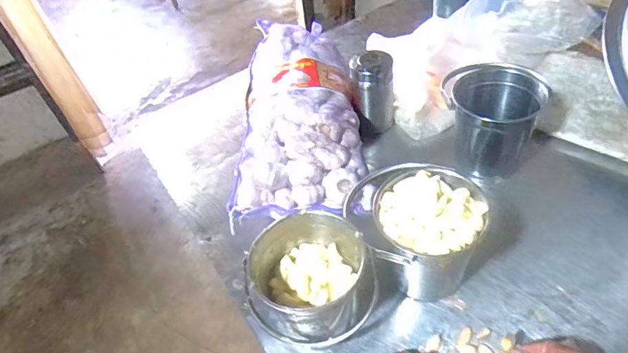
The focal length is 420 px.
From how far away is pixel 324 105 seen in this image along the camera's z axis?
70.1 centimetres

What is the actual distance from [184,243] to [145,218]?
254 millimetres

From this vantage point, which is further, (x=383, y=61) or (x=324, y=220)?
(x=383, y=61)

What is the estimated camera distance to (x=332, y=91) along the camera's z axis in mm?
727

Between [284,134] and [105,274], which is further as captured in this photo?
[105,274]

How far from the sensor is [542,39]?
85.8 cm

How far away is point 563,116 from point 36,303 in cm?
180.4

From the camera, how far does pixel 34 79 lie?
1.632 metres

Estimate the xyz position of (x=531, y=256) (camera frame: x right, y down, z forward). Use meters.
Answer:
(0.305, 0.111, 0.594)

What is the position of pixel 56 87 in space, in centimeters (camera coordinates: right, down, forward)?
(-97.8, -33.9, 161.4)

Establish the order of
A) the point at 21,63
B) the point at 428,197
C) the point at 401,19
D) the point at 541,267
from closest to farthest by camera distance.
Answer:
the point at 428,197 < the point at 541,267 < the point at 401,19 < the point at 21,63

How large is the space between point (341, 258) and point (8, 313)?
5.194ft

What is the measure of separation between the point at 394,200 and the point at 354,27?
69.7 cm

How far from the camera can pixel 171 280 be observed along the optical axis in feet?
5.253

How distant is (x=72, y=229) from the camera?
184.4cm

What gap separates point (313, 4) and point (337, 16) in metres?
0.130

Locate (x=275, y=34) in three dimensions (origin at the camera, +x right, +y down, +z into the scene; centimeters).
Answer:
(-7.7, -28.8, 85.8)

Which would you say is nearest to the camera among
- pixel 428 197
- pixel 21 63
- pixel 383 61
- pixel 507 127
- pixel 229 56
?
pixel 428 197

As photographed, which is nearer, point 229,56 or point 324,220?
point 324,220

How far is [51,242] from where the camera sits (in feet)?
5.913

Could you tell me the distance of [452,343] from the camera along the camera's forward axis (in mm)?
530

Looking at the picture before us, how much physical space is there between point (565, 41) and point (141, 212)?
166.6 cm

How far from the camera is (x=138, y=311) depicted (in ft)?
4.965
